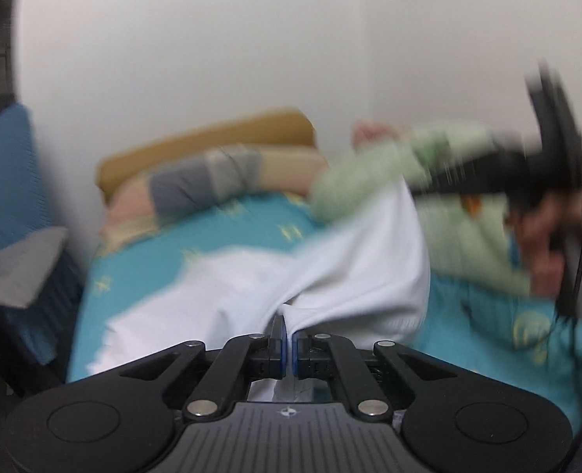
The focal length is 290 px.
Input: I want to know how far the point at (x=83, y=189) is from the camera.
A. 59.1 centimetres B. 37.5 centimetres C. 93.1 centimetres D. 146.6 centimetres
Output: C.
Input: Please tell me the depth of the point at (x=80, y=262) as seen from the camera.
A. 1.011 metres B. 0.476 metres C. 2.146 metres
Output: A.
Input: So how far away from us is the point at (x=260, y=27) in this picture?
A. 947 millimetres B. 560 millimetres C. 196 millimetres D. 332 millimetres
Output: A.
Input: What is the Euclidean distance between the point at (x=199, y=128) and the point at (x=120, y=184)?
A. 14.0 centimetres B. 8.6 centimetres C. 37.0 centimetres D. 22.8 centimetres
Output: C.
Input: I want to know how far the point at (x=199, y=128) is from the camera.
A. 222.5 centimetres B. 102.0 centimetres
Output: B.
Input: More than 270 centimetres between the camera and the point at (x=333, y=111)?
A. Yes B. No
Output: B.
